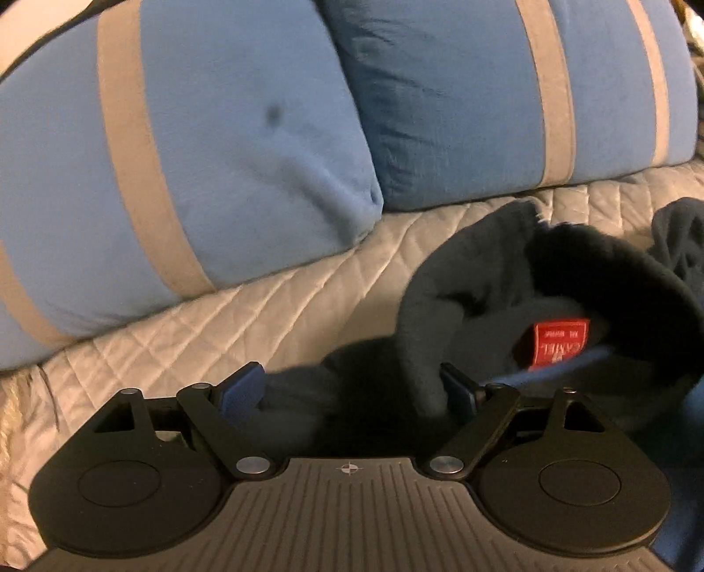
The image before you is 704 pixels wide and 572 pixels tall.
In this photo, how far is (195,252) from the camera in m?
0.249

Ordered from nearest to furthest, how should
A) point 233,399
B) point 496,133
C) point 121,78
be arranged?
point 233,399
point 121,78
point 496,133

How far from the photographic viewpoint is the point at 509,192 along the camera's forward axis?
0.279m

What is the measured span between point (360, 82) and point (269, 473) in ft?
0.906

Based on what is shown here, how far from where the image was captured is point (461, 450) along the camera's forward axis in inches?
2.48

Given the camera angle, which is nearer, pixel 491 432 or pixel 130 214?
pixel 491 432

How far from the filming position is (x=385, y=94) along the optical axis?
230mm

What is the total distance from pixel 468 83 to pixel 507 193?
4.43 inches

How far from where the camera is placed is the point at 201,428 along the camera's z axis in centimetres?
7.0

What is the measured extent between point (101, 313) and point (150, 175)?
5.80 inches

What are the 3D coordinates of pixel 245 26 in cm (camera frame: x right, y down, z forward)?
(-8.7, -21.6, 18.6)

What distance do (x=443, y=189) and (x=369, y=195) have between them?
0.070 m

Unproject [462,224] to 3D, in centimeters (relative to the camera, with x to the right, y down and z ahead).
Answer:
(9.4, -5.9, 26.4)

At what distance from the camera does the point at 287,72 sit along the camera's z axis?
0.209m

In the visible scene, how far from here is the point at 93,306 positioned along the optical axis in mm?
237

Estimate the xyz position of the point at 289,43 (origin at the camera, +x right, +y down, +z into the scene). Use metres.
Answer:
(-0.051, -0.203, 0.203)

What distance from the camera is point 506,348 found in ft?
0.454

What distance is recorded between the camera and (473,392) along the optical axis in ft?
0.295

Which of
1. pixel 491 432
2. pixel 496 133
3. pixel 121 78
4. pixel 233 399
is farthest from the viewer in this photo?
pixel 496 133

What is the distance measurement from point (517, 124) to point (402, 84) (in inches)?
4.48

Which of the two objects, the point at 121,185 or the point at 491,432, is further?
the point at 121,185

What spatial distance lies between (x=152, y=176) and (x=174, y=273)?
8.9 centimetres

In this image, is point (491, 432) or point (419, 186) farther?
point (419, 186)
